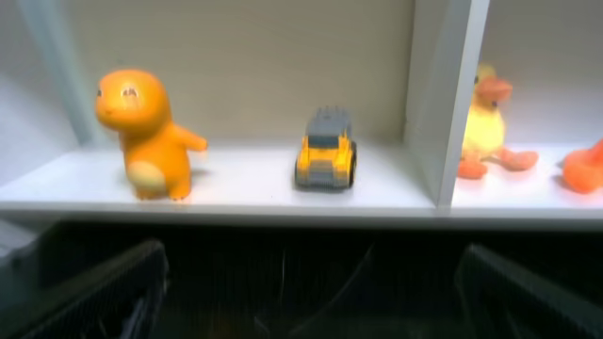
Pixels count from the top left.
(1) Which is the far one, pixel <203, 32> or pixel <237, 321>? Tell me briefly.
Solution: Between pixel <237, 321> and pixel <203, 32>, the one that lies farther from the camera is pixel <203, 32>.
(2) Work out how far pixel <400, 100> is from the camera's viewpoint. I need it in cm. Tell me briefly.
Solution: The camera sees pixel <400, 100> at a depth of 43.7 centimeters.
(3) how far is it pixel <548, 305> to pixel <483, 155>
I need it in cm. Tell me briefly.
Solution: The distance of pixel <548, 305> from pixel <483, 155> is about 35.0 centimeters.
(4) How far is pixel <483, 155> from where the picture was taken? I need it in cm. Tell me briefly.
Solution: From where the picture was taken, pixel <483, 155> is about 36.5 centimeters away.
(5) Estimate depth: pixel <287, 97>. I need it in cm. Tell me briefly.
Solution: The range from the camera to pixel <287, 97> is 45.6 centimeters.
